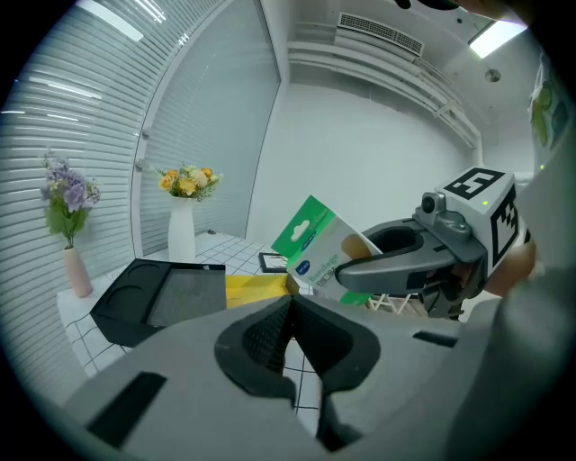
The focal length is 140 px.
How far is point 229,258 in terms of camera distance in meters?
0.54

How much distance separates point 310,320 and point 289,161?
140.4 centimetres

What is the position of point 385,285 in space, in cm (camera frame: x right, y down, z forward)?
(7.9, 4.5, 9.2)

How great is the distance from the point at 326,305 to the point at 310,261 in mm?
44

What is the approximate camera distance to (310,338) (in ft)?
0.25

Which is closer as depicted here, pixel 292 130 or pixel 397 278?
pixel 397 278

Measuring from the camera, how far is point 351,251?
0.12m

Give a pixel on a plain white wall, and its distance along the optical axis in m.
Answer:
(360,161), 1.191 m

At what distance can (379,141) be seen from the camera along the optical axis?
3.696 feet

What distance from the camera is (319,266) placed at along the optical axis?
0.12 metres

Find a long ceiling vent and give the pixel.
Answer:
(379, 31)

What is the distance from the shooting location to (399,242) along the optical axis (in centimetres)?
13.1

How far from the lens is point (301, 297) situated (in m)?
0.10

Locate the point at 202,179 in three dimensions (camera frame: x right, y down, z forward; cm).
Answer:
(-27.7, -16.2, 37.9)

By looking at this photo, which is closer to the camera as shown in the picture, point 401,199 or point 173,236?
point 173,236

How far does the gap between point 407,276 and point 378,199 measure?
4.769 feet

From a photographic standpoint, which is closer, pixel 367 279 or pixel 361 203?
pixel 367 279

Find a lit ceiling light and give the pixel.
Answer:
(504,37)

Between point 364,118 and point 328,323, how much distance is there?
1808 millimetres

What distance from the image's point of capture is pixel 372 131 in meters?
1.12
